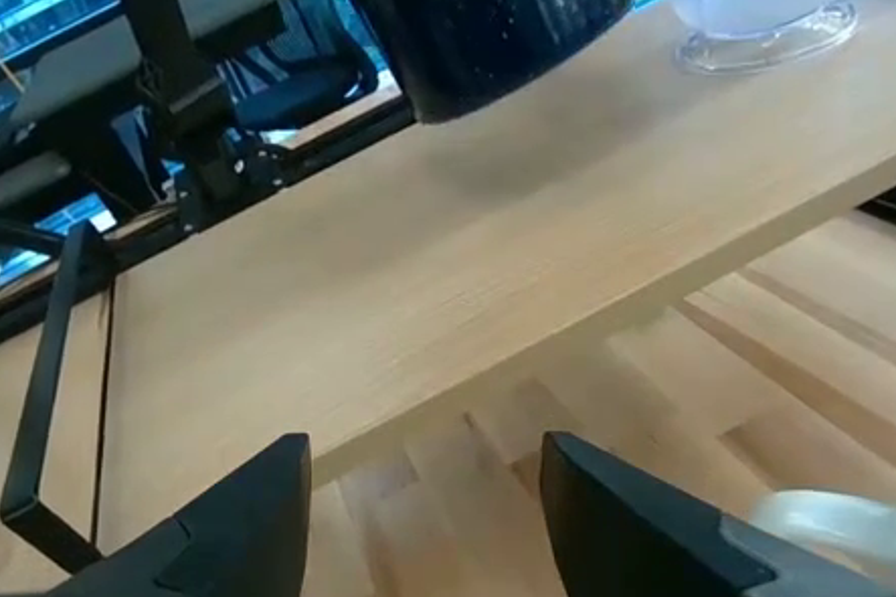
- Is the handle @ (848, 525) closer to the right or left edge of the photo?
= right
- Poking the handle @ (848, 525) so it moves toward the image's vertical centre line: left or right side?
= right
